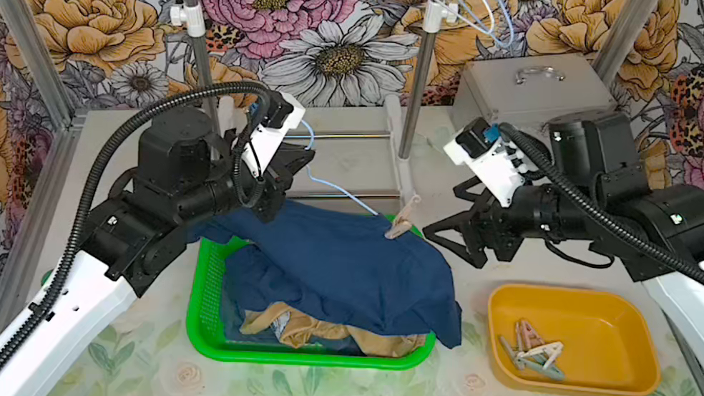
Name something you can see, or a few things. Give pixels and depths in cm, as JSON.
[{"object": "pink clothespin on blue shirt", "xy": [529, 336], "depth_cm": 88.7}, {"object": "tan t-shirt", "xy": [293, 330], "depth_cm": 80.4}]
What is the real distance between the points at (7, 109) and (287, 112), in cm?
73.4
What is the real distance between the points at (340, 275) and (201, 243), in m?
0.270
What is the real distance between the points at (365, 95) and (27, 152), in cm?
74.0
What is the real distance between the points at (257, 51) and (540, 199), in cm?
73.6
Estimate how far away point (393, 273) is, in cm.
75.5
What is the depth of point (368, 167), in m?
1.130
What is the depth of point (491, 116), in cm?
102.1
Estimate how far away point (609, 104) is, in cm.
104.4
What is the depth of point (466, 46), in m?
1.152
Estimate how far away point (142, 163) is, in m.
0.506
